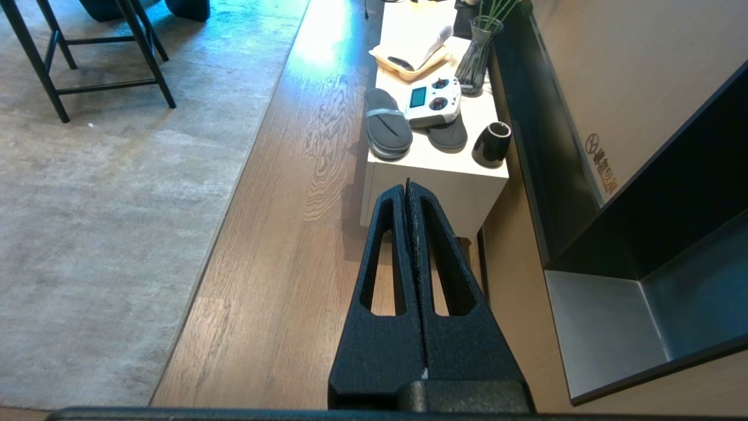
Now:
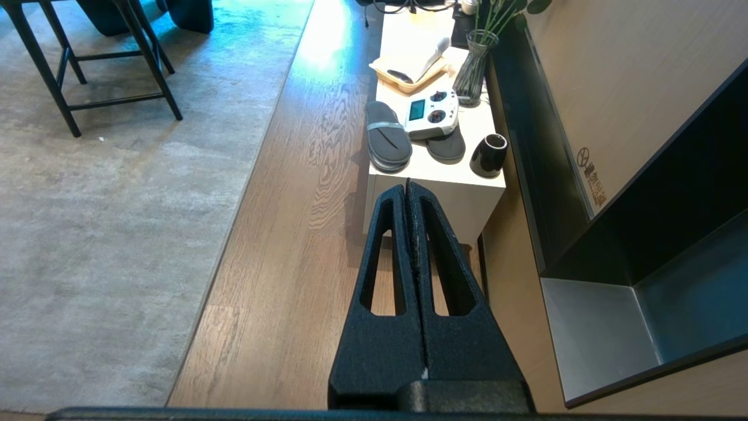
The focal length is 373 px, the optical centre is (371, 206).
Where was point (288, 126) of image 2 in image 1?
[284, 116]
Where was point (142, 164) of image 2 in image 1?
[133, 151]
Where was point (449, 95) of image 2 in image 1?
[451, 82]
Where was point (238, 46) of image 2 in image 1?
[234, 35]
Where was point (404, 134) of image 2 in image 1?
[404, 121]
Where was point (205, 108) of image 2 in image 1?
[199, 96]
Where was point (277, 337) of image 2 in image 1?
[270, 331]
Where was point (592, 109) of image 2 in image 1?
[601, 94]
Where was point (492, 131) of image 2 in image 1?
[495, 119]
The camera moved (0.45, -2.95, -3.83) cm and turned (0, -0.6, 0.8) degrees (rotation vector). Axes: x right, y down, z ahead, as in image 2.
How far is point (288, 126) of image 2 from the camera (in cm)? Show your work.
In image 1: (284, 116)
Lens distortion: small
Corrected for the turn = (284, 116) rotated by (0, 0.6, -0.8) degrees = (287, 117)
Disparity in y = 117 - 126 = -9 px, too small to triangulate
Depth ≈ 171.7 cm
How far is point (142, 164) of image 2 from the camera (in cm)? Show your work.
In image 1: (133, 151)
Lens distortion: small
Corrected for the turn = (133, 151) rotated by (0, 0.6, -0.8) degrees = (138, 155)
Disparity in y = 155 - 164 = -9 px, too small to triangulate
Depth ≈ 149.9 cm
